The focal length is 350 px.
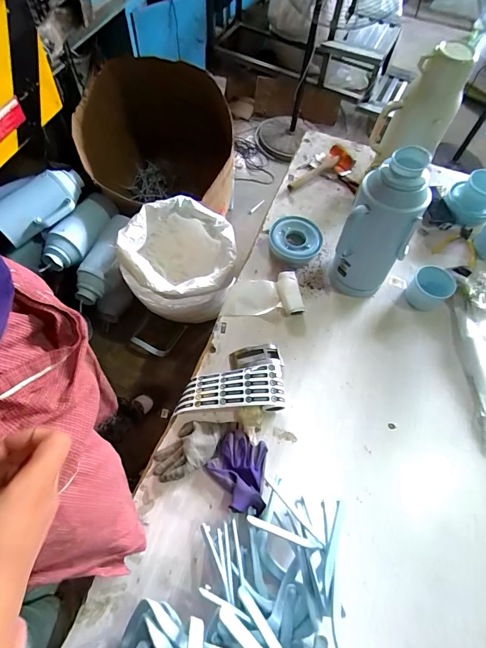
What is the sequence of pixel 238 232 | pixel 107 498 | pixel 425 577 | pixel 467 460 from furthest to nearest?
pixel 238 232, pixel 467 460, pixel 425 577, pixel 107 498

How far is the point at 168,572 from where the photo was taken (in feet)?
2.259

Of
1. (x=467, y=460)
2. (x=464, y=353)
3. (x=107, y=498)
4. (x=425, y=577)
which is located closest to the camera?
(x=107, y=498)

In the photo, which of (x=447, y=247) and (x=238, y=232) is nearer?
(x=447, y=247)

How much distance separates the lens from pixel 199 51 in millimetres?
1801

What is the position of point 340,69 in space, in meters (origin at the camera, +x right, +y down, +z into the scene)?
(0.584, -1.524, 2.124)

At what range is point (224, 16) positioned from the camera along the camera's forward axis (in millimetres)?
1998

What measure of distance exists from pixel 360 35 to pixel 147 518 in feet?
7.895

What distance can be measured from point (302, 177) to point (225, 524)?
1.019m

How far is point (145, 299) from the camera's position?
3.766 ft

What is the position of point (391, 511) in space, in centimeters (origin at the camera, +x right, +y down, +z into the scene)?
(31.4, 39.8, 75.1)

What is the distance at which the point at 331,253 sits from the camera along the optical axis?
1064mm

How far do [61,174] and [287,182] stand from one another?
30.47 inches

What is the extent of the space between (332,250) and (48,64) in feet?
3.061

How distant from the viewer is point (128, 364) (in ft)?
4.441

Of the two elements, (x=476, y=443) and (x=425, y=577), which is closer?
(x=425, y=577)

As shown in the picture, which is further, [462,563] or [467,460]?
[467,460]

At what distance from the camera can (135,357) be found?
1.365 metres

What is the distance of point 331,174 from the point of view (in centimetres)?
117.7

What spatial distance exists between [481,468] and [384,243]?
553mm

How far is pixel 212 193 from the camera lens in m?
1.317

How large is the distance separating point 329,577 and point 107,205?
4.231 feet

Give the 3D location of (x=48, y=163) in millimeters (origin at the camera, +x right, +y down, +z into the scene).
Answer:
(-746, -615, 1359)
